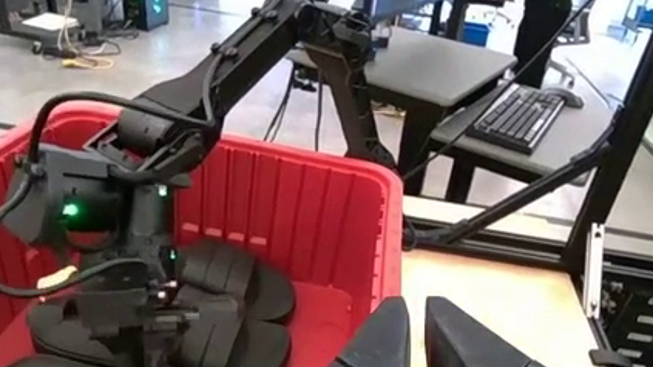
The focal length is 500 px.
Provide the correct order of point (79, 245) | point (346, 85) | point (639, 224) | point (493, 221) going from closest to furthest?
point (79, 245) < point (346, 85) < point (493, 221) < point (639, 224)

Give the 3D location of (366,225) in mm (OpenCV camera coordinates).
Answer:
(53, 55, 640)

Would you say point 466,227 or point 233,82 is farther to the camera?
point 466,227

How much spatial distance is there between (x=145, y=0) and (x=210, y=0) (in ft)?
4.22

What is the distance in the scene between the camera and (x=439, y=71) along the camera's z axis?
50.92 inches

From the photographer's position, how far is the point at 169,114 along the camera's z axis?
44.2cm

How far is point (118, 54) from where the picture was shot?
3988 millimetres

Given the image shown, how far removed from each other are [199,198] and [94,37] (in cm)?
400.2

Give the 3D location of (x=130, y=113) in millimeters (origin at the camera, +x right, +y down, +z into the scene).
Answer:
(-171, -61, 462)

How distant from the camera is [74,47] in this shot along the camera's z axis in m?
3.94

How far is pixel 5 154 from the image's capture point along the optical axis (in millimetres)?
542

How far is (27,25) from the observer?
12.587 feet

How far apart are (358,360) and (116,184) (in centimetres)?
40.3

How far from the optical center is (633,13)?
16.827 ft

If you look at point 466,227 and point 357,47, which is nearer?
point 357,47

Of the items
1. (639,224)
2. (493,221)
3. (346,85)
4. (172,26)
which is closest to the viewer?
(346,85)

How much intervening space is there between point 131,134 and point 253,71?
0.443ft

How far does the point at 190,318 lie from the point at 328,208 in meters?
0.25

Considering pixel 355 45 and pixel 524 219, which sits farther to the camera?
pixel 524 219

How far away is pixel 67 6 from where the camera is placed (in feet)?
13.55

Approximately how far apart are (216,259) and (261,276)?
66mm

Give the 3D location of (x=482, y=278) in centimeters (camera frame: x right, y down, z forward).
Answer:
(25.4, 15.4, 78.5)

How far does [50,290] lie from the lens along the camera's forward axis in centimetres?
39.5
